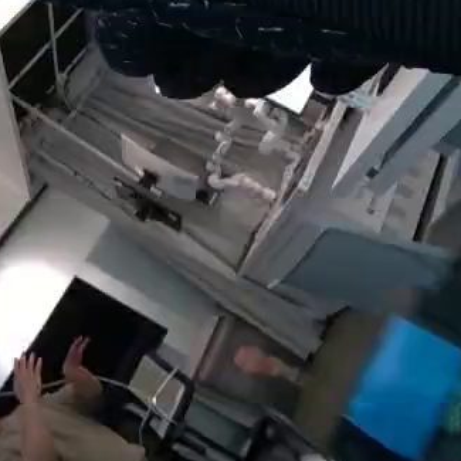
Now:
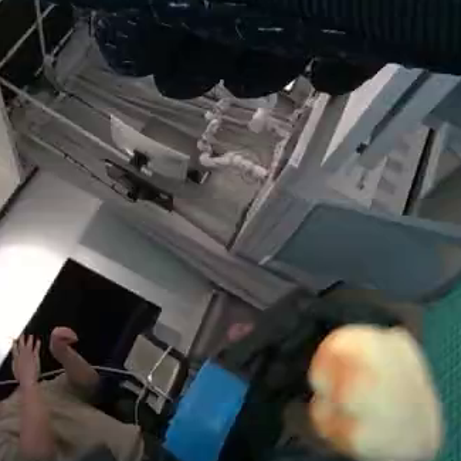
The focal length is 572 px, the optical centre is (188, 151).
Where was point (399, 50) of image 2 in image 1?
on the gripper
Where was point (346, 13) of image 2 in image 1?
on the gripper
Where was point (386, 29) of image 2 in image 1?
on the gripper
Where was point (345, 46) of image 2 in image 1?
on the gripper
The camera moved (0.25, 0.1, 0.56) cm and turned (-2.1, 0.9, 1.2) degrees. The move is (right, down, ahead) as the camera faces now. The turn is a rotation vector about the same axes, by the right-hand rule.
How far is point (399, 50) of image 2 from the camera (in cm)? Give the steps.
Match in image 1: it moves with the camera, so can't triangulate
Depth by eye ≈ 7.4 cm
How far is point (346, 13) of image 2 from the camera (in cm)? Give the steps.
Match in image 1: it moves with the camera, so can't triangulate
Depth by eye ≈ 7.3 cm
